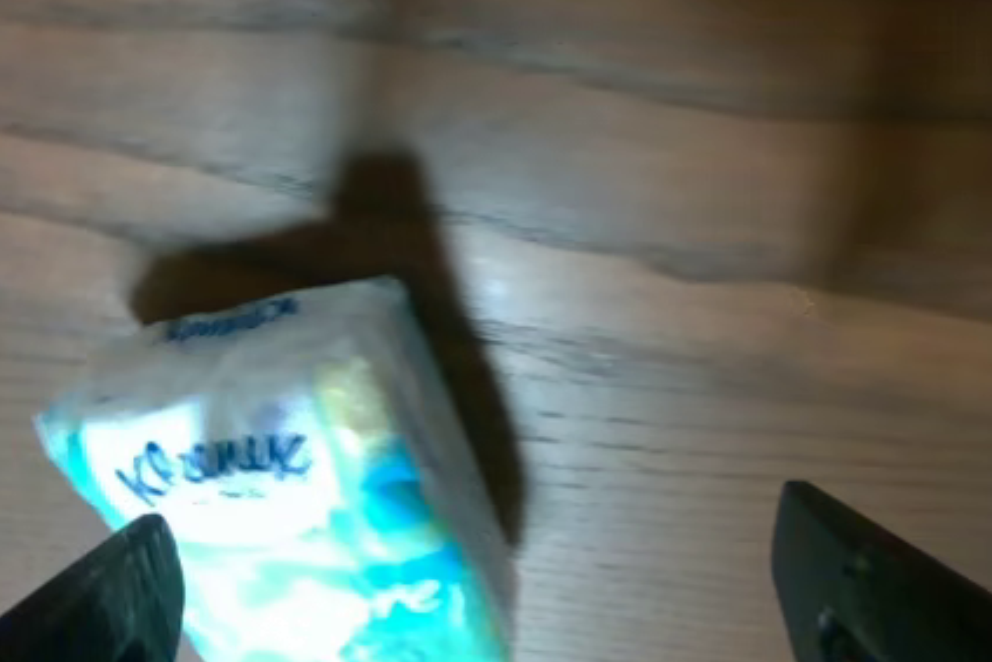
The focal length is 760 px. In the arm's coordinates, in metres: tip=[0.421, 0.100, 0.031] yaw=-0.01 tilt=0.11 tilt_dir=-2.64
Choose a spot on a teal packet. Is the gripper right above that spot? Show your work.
Teal packet: at (256, 421)
Where the gripper would land: (477, 380)
Gap right in the picture ≈ -0.027 m
Gap up in the picture ≈ 0.012 m (measured parallel to the ground, though from here the point appears below the landing spot)
Picture right, in the arm's axes = (cos(yaw), sin(yaw)) = (cos(-0.01), sin(-0.01)) = (1.000, -0.010)
Picture up, in the arm's axes = (-sin(yaw), cos(yaw)) = (0.010, 1.000)
Move = gap right × picture right + gap up × picture up = -0.027 × (1.000, -0.010) + 0.012 × (0.010, 1.000) = (-0.027, 0.012) m
Target = tip + move = (0.421, 0.100) + (-0.027, 0.012) = (0.394, 0.112) m
Length of the move = √((-0.027)² + 0.012²) = 0.030 m
Lined up (within 0.02 m)? 0.030 ≥ 0.02, so no
